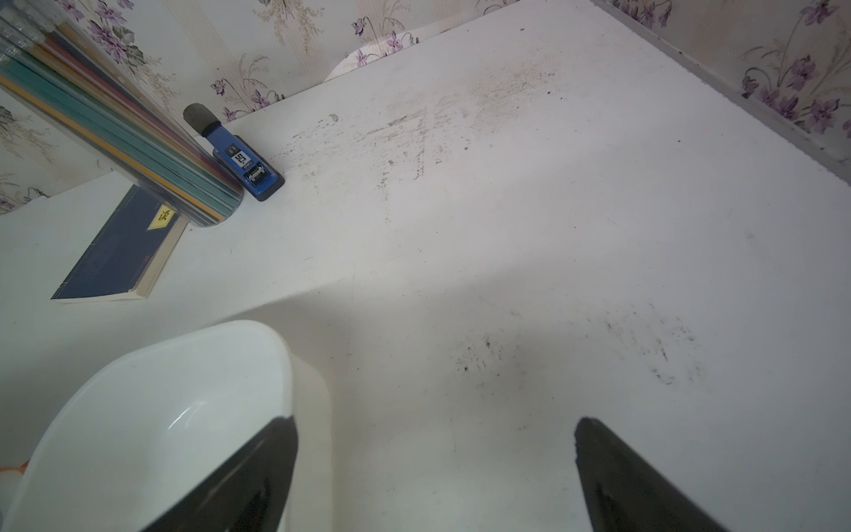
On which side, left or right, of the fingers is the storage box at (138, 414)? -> That's left.
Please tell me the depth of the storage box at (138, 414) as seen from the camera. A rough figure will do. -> The camera is 200 mm from the storage box at (138, 414).
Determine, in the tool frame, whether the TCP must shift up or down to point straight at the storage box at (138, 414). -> In the gripper's frame, the vertical direction toward the storage box at (138, 414) is down.
